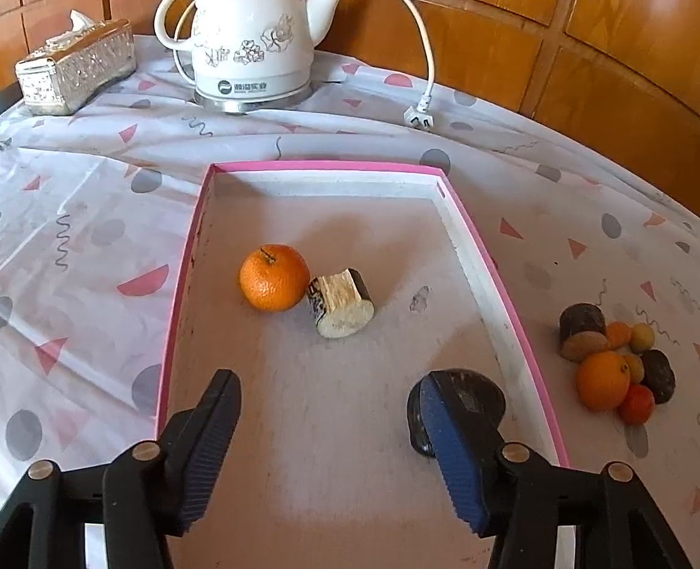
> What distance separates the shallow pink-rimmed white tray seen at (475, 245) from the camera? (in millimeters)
That's 249 mm.
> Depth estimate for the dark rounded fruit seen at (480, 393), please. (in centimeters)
It's 17.3 cm away.
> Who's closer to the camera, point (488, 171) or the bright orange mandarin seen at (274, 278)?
The bright orange mandarin seen at (274, 278) is in front.
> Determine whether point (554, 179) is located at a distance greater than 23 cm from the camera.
Yes
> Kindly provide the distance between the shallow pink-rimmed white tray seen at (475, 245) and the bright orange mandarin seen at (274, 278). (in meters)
0.137 m or so.
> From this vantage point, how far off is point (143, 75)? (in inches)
About 17.7 in from the camera.
